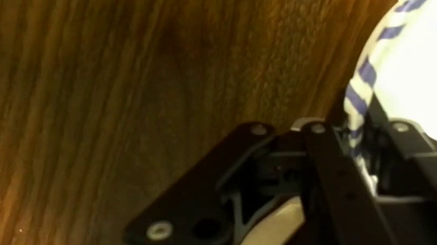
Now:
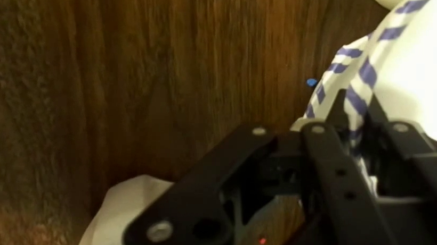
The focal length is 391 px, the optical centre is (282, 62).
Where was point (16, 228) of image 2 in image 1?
hidden
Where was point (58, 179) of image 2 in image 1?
hidden
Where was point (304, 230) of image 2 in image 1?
on the gripper
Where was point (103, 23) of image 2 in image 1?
[349, 61]
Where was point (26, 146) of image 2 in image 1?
hidden
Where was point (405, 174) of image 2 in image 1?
on the gripper
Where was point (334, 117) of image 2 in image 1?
on the gripper
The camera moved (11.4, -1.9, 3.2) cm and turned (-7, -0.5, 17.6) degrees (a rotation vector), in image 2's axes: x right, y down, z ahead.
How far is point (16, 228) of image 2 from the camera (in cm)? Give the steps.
Match in image 1: hidden, so can't triangulate
Estimated depth: about 19.3 cm
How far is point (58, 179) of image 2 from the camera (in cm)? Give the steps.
Match in image 1: hidden, so can't triangulate
Estimated depth: about 19.4 cm
